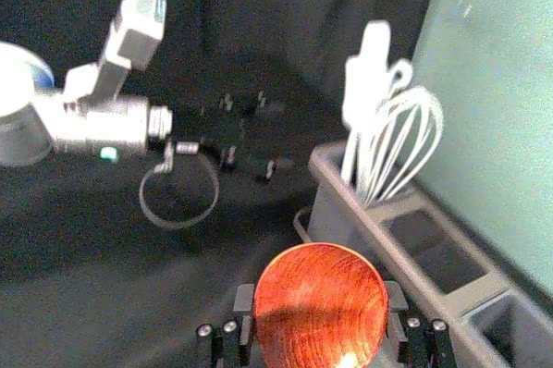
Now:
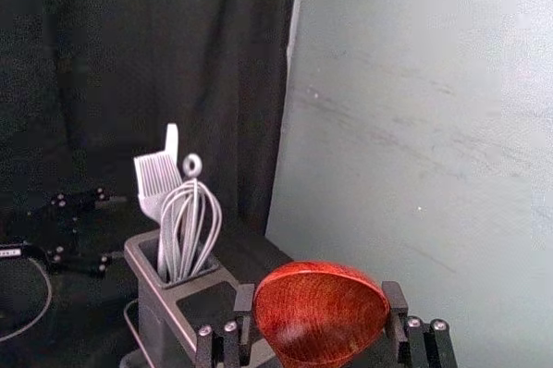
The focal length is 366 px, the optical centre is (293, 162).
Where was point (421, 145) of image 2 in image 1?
out of view
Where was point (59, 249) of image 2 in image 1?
[232, 149]
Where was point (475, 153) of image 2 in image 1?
out of view
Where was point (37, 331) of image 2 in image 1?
[204, 223]
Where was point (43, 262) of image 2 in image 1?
[216, 160]
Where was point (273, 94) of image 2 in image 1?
[414, 6]
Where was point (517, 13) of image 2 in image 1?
out of view
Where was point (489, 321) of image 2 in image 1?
out of view
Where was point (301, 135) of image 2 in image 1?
[439, 56]
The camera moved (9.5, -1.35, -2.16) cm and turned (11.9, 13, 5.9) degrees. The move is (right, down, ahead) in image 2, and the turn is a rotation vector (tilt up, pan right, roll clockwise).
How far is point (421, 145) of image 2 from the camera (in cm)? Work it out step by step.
Match in image 1: out of view, so can't triangulate
Depth by eye ≈ 71.4 cm
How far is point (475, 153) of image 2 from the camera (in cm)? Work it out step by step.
Match in image 1: out of view, so can't triangulate
Depth by eye ≈ 64.6 cm
